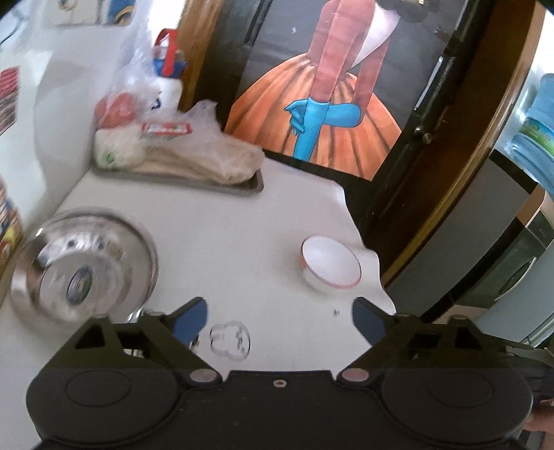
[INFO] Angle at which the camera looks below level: 36 degrees
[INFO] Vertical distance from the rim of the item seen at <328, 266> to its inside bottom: 2.3 centimeters
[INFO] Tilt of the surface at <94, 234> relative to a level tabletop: 27 degrees
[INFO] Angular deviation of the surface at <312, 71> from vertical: 0 degrees
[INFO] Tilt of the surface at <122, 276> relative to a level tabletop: 27 degrees
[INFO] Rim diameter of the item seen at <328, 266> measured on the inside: 8.2 centimeters
